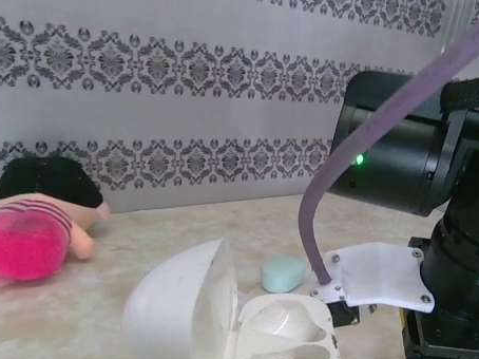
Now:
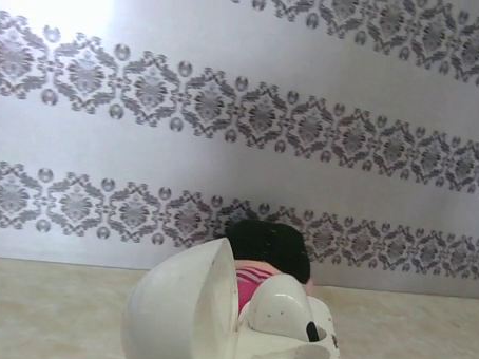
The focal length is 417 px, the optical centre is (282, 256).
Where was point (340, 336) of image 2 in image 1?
[140, 247]
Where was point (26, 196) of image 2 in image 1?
out of view
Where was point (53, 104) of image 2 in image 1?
out of view
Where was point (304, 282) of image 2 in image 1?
[93, 206]
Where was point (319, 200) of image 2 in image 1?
[97, 128]
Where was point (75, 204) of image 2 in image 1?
out of view
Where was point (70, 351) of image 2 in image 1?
out of view
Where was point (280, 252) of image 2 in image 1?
[54, 182]
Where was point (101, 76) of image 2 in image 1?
out of view
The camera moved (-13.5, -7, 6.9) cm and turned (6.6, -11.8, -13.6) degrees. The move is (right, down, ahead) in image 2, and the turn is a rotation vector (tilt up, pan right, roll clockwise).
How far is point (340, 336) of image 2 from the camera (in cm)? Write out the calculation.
In image 1: (140, 247)
Lens distortion: small
Without the rotation = (140, 247) rotated by (-6.6, 11.8, 13.6) degrees = (230, 272)
Shift in x = 230 - 340 = -110 px
Pixels from centre = 230 - 282 = -52 px
Depth = (focal length * move right - pixels from centre * move ahead) / shift = (417 * (-13.5) - (-52) * 6.9) / (-110) = (-5629.5 - (-358.8)) / (-110) = -5270.7 / (-110) = 47.9 cm
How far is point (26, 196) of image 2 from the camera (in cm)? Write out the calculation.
In image 1: out of view, so can't triangulate
Depth by eye: about 42.6 cm
